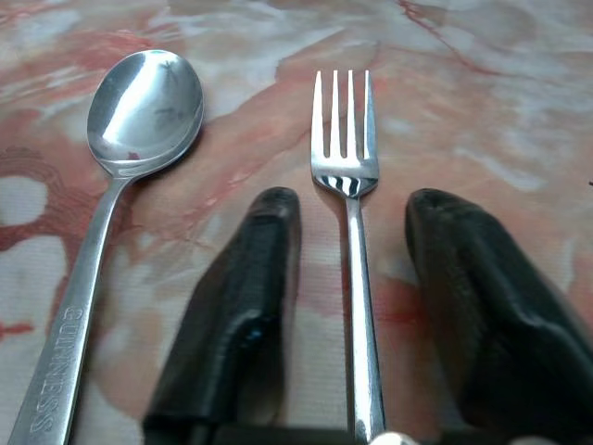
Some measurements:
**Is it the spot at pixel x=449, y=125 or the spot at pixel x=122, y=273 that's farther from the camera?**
The spot at pixel x=449, y=125 is the farther one.

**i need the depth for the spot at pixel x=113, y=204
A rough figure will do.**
It's 12 cm away.

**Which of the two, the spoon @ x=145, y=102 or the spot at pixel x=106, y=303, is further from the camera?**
The more distant is the spoon @ x=145, y=102.

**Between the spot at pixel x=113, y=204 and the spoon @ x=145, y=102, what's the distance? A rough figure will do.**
Roughly 5 cm in a straight line.

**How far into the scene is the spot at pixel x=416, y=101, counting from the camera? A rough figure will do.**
Approximately 15 cm.

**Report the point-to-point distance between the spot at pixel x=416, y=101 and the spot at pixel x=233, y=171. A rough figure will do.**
About 8 cm, straight-line.

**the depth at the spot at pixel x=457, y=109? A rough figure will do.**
Depth: 15 cm.

